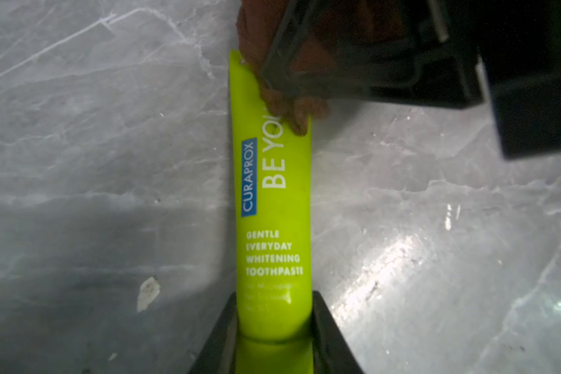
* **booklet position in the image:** Not in frame.
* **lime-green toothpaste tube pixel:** (273, 218)
